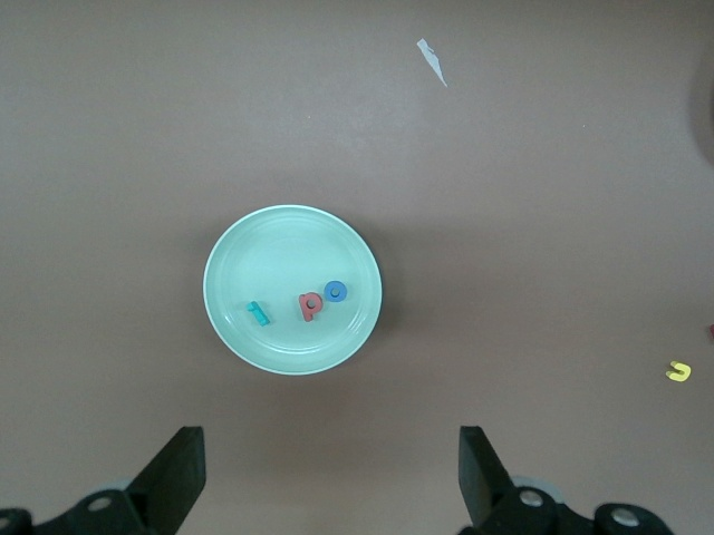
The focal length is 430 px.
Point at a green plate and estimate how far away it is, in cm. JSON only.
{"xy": [281, 253], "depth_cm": 49.3}
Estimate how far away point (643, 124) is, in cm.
47.3
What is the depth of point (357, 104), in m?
0.461
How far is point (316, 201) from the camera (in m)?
0.485
